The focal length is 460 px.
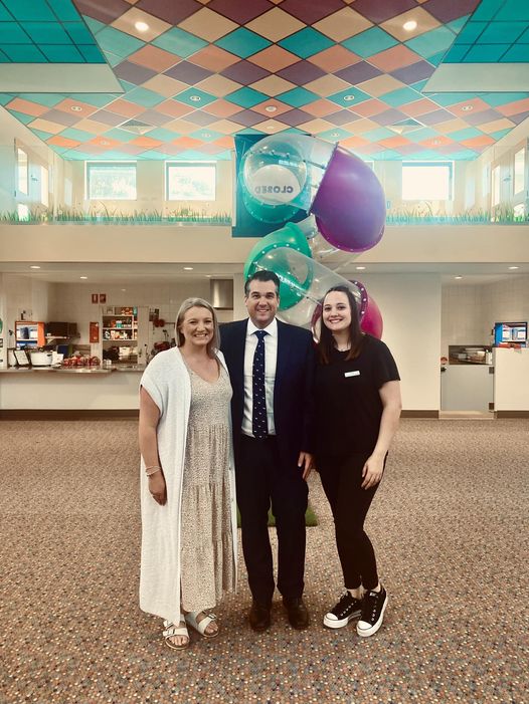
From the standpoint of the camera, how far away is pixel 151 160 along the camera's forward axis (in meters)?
9.19

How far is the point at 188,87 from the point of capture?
22.6ft

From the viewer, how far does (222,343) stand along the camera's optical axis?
2.16m

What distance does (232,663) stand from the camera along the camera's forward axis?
1.94m

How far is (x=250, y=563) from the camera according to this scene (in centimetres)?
214

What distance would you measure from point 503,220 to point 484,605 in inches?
247

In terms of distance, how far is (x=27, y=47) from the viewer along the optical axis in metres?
6.19

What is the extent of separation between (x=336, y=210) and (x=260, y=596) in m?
2.29

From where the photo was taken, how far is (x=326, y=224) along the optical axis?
10.1ft

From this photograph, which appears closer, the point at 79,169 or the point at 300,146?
the point at 300,146

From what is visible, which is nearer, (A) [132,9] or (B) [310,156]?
(B) [310,156]

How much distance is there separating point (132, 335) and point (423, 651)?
9.72 meters

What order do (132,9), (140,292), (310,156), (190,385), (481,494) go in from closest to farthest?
(190,385) → (310,156) → (481,494) → (132,9) → (140,292)

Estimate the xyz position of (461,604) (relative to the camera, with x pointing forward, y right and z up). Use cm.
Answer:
(240, 103, -133)

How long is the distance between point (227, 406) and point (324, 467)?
0.53 meters

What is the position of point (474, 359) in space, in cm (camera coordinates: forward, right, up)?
(1009, 463, -16)

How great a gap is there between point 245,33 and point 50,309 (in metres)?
7.41

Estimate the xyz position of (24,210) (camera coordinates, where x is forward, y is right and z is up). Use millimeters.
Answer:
(7137, -3747, 2215)

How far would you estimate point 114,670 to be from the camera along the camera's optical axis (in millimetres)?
1904

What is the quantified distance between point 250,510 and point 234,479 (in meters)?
0.16

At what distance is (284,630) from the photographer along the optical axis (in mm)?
2168

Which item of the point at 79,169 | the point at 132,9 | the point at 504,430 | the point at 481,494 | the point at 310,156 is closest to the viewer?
the point at 310,156

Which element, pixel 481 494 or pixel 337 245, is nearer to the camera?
pixel 337 245
